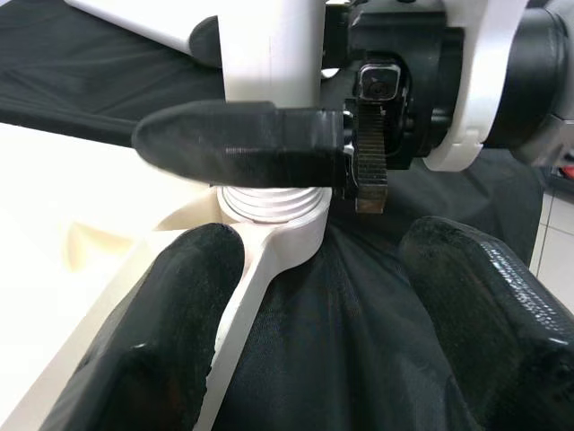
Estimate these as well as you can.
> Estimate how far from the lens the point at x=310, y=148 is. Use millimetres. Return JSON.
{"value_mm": 96}
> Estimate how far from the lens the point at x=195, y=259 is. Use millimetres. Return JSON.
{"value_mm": 76}
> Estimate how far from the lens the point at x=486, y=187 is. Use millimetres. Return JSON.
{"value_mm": 221}
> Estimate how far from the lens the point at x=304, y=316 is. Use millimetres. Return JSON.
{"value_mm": 155}
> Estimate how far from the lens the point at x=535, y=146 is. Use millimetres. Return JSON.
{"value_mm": 115}
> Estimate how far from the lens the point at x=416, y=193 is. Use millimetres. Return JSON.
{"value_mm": 210}
